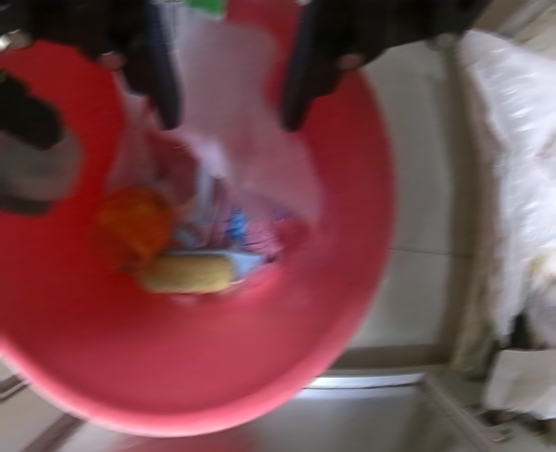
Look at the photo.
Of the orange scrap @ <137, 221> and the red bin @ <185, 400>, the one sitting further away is the orange scrap.
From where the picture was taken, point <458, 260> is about 30.4 cm away.
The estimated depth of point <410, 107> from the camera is 29.9 cm.
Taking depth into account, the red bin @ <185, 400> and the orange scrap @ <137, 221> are 14.7 cm apart.
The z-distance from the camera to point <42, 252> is 16.7 cm.
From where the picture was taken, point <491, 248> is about 25.3 cm away.
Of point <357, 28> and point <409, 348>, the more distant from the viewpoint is point <409, 348>.
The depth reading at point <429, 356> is 30.8 cm.
